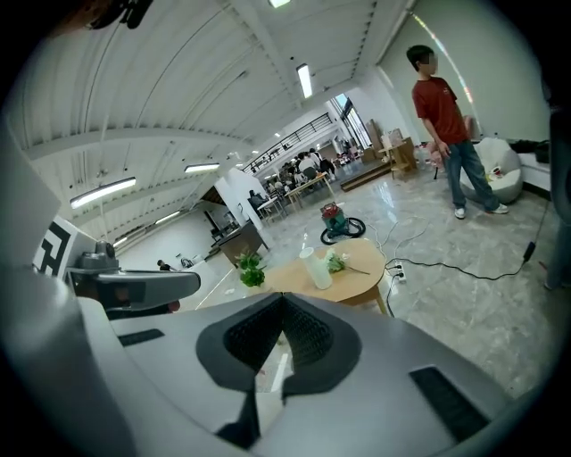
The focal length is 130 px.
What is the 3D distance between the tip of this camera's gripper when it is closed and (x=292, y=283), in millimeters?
832

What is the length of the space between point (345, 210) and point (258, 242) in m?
1.918

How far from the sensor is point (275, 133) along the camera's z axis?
3805 millimetres

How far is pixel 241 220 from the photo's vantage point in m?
5.631

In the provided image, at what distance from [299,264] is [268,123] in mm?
4182

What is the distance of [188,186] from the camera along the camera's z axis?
415.8 centimetres

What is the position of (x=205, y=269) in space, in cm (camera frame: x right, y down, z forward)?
(-193.4, 104.6, 294.8)

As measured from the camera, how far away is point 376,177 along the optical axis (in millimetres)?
3125

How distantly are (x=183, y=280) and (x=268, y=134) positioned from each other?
483.3cm

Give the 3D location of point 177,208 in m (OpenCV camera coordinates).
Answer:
(-4.388, -0.746, 4.676)

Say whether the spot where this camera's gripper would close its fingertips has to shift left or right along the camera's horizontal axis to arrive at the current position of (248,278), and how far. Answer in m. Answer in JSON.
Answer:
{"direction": "left", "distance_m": 0.235}

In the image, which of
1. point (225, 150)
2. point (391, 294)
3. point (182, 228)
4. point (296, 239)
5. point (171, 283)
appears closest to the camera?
point (171, 283)

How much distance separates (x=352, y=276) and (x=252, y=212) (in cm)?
496.5

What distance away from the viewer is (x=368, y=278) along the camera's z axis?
0.581 metres

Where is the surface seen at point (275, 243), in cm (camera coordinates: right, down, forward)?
(-21.8, 39.0, 311.1)

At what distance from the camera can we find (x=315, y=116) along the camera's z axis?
483.5 cm

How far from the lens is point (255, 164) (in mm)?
5848

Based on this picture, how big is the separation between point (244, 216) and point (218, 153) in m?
2.826

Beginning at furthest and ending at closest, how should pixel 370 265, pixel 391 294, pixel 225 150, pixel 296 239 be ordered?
pixel 225 150 → pixel 296 239 → pixel 391 294 → pixel 370 265

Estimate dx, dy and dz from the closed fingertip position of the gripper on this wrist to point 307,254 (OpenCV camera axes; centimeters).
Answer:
(12.2, 9.0, 55.7)

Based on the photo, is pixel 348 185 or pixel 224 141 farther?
pixel 348 185

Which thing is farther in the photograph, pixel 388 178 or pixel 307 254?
pixel 388 178

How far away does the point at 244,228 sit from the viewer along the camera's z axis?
2620 mm

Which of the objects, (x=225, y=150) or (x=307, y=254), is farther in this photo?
(x=225, y=150)

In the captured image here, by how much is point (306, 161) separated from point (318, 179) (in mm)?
1061

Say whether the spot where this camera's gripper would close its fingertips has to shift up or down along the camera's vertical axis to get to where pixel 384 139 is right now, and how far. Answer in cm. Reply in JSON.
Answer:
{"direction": "up", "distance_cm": 172.3}

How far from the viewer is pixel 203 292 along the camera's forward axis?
8.745ft
